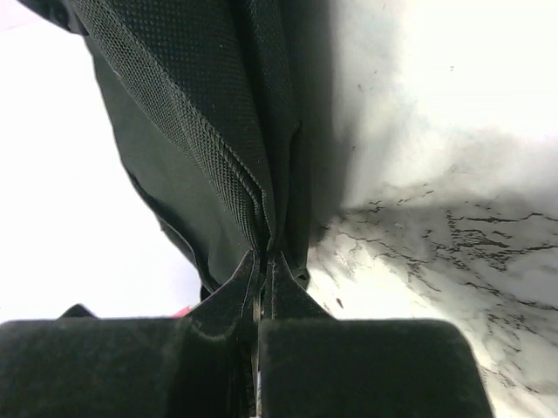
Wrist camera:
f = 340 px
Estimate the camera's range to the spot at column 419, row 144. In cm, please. 9.3
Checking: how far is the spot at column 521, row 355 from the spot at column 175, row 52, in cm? 13.2
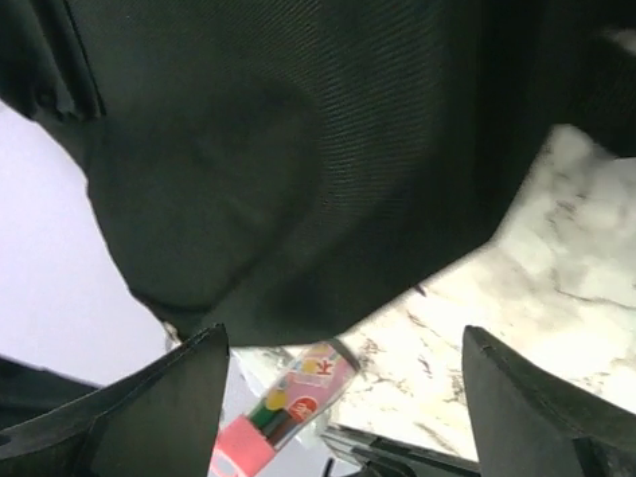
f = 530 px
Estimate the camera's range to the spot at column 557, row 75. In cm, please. 11.5
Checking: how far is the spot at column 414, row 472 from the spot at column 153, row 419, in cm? 50.3
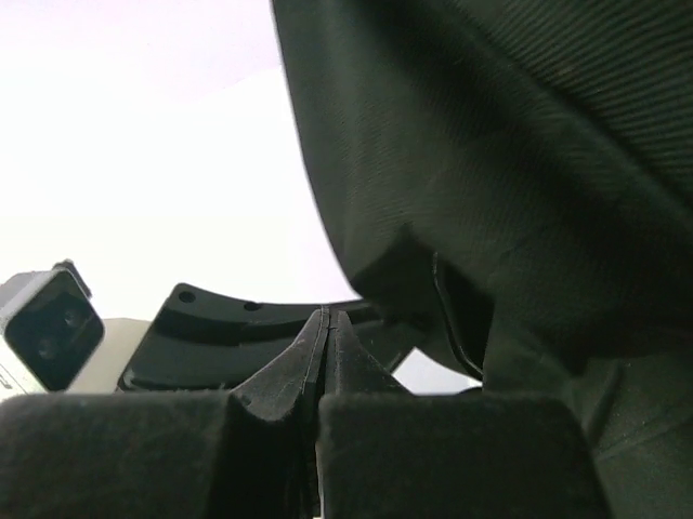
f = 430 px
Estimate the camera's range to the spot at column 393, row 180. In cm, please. 12.4
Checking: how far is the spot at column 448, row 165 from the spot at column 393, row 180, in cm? 1.9
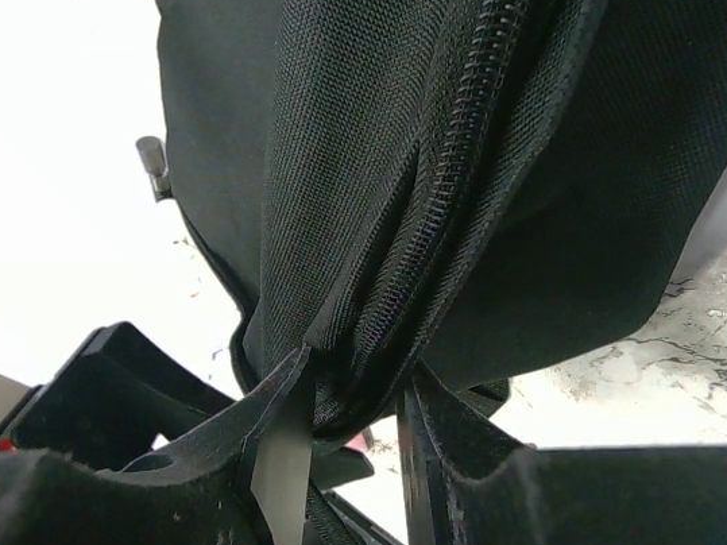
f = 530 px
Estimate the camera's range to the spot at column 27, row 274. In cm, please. 74.7
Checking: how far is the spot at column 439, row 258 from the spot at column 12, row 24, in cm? 89.3
